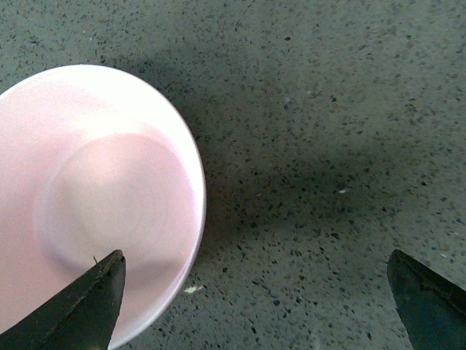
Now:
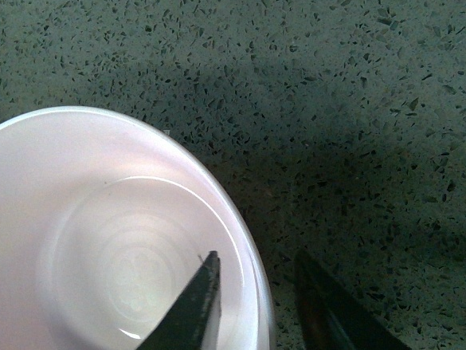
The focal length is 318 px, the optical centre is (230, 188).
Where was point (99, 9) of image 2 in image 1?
out of view
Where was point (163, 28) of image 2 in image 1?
out of view
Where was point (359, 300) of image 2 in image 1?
on the gripper
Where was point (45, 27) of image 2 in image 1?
out of view
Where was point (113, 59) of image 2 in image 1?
out of view
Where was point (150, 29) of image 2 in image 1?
out of view
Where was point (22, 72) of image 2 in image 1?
out of view
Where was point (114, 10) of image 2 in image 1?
out of view
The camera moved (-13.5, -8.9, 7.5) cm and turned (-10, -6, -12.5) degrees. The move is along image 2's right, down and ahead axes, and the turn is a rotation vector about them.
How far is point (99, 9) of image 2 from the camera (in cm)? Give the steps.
In image 1: out of view, so can't triangulate
Depth ~ 13.8 cm
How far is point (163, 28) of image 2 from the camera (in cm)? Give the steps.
In image 1: out of view, so can't triangulate
Depth ~ 12.9 cm
